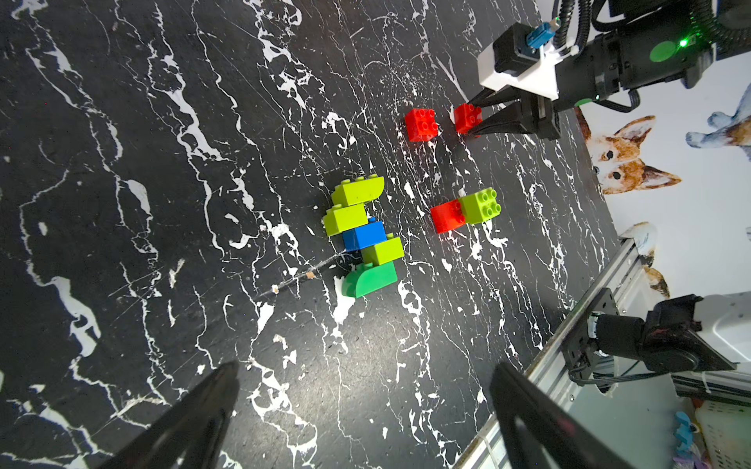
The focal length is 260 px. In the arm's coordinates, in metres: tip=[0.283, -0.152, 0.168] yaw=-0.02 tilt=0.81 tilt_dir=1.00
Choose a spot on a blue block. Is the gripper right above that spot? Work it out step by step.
Blue block: pixel (366, 235)
Where the gripper would land: (281, 325)
Error right in the image ≈ 0.065 m
Error up in the image ≈ 0.074 m
Image right, in the arm's axes = (cos(yaw), sin(yaw)) = (cos(-0.02), sin(-0.02)) = (1.000, -0.020)
Image up, in the arm's axes = (-sin(yaw), cos(yaw)) = (0.020, 1.000)
Move = error right × image right + error up × image up = 0.065 × (1.000, -0.020) + 0.074 × (0.020, 1.000) = (0.066, 0.073) m
Target = tip + move = (0.283, -0.152) + (0.066, 0.073) = (0.349, -0.079) m
Length of the move = √(0.066² + 0.073²) = 0.098 m
Lined up (within 0.02 m)? 0.098 ≥ 0.02, so no
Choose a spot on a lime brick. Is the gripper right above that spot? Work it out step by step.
Lime brick: pixel (481, 207)
Where the gripper would land: (281, 325)
Error right in the image ≈ 0.193 m
Error up in the image ≈ 0.109 m
Image right, in the arm's axes = (cos(yaw), sin(yaw)) = (cos(-0.02), sin(-0.02)) = (1.000, -0.020)
Image up, in the arm's axes = (-sin(yaw), cos(yaw)) = (0.020, 1.000)
Move = error right × image right + error up × image up = 0.193 × (1.000, -0.020) + 0.109 × (0.020, 1.000) = (0.195, 0.105) m
Target = tip + move = (0.283, -0.152) + (0.195, 0.105) = (0.478, -0.047) m
Length of the move = √(0.195² + 0.105²) = 0.221 m
Lined up (within 0.02 m)? 0.221 ≥ 0.02, so no
